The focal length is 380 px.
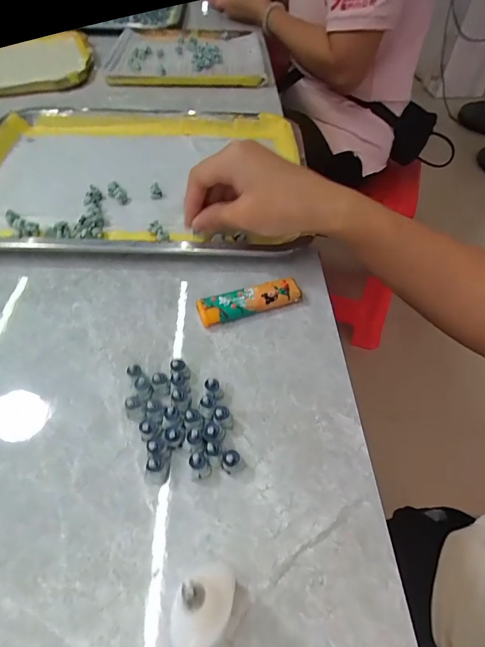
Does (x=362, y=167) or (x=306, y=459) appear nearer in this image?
(x=306, y=459)

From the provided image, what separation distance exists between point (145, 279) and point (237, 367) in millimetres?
113

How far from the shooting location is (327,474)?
0.703ft

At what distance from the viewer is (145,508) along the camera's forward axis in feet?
0.658

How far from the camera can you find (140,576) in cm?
18.1

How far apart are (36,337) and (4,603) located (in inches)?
6.16

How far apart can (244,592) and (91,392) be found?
0.142 meters

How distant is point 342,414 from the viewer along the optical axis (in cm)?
23.8

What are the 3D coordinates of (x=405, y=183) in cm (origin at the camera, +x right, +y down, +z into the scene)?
(43.3, -37.3, 101.7)

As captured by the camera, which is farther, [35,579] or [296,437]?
[296,437]

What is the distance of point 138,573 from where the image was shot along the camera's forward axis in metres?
0.181

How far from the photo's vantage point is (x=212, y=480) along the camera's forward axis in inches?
8.27

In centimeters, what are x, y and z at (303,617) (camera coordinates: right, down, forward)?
(2.8, 13.3, 17.3)

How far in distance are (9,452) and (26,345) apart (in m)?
0.078

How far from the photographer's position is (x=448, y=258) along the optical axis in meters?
0.280

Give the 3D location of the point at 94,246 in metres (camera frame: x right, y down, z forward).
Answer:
(-0.119, -0.062, 0.307)

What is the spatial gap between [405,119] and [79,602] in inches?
39.63

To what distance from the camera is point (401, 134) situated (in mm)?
879

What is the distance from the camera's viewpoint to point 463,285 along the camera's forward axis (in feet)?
0.912

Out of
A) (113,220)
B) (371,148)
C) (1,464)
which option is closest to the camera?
(1,464)

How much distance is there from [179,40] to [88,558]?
0.758 meters

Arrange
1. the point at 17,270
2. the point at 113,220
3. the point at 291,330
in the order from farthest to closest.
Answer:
the point at 113,220
the point at 17,270
the point at 291,330

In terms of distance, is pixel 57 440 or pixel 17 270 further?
pixel 17 270
